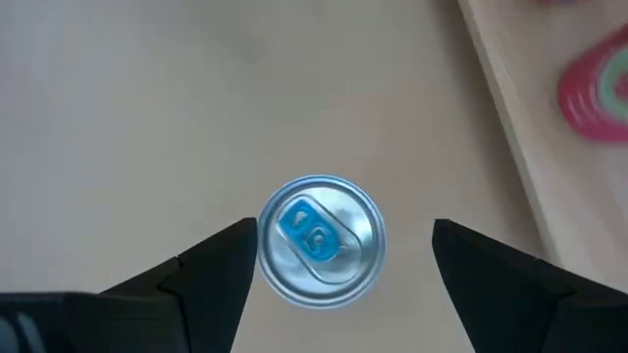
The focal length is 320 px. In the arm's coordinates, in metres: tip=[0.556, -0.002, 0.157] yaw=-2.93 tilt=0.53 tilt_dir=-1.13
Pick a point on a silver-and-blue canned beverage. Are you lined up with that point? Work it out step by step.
Silver-and-blue canned beverage: at (321, 253)
Going straight down, the gripper lands at: (355, 229)
Error right in the image ≈ -0.012 m
Error up in the image ≈ -0.009 m
Image right, in the arm's axes = (cos(yaw), sin(yaw)) = (cos(-2.93), sin(-2.93)) = (-0.978, -0.210)
Image up, in the arm's axes = (-sin(yaw), cos(yaw)) = (0.210, -0.978)
Move = error right × image right + error up × image up = -0.012 × (-0.978, -0.210) + (-0.009) × (0.210, -0.978) = (0.010, 0.011) m
Goal = tip + move = (0.556, -0.002) + (0.010, 0.011) = (0.566, 0.009) m
Distance to move = √(0.010² + 0.011²) = 0.015 m
Lined up (within 0.02 m)? 0.015 < 0.02, so yes
